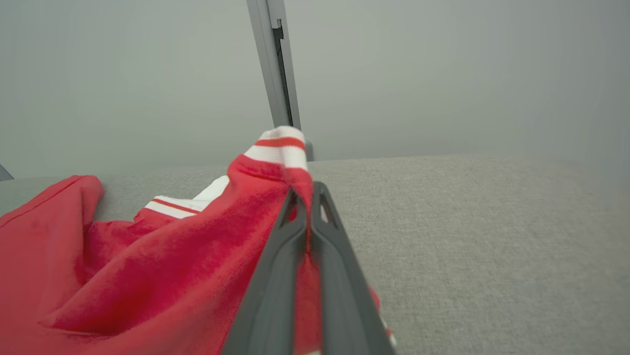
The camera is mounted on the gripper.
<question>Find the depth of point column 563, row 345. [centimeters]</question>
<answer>Roughly 14.9 centimeters.</answer>
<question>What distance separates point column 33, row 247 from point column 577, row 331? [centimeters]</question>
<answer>Just about 47.1 centimeters.</answer>
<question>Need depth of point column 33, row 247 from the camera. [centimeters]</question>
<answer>It's 24.6 centimeters away.</answer>
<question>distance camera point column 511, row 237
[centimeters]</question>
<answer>The depth is 21.6 centimeters.</answer>
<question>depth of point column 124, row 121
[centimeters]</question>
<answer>That's 62.0 centimeters.</answer>
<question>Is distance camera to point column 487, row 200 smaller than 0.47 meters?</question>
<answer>Yes</answer>
